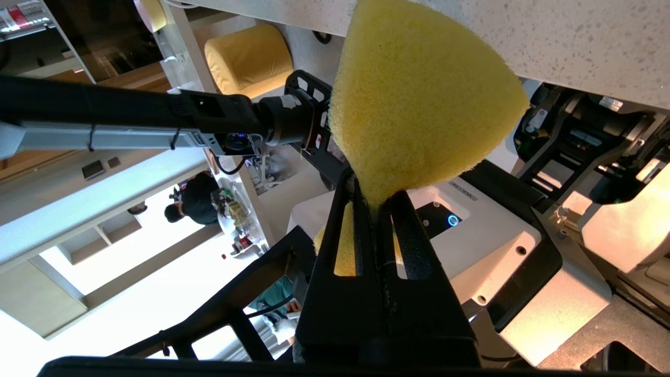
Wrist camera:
[request] From this vantage point, how far off is the spot at (304,104) (centimeters)? A rough figure will do. Write numbers in words.
[reply] Sixty centimetres
[request] How far away does the spot at (529,359) sit from the point where this was shot (centimeters)? A rough figure will do. Write numbers in words.
[reply] Forty-one centimetres
[request] I'd like the distance from the camera to the spot at (232,214). In centimeters, please. A rough figure will do. Write numbers in words.
[reply] One hundred seventy-six centimetres
[request] How far back is the spot at (263,122) relative to the spot at (640,65), as seen by the camera (centimeters)? A rough figure will do. Write numbers in words.
[reply] Thirty-three centimetres
[request] What's the distance from my viewpoint to the spot at (587,132) (centimeters)? A rough figure will do. Write numbers in words.
[reply] Eighty-five centimetres
[request] How far are the spot at (304,104) and the spot at (587,132) from each other (centimeters)? A rough figure will do. Write numbers in words.
[reply] Seventy-four centimetres
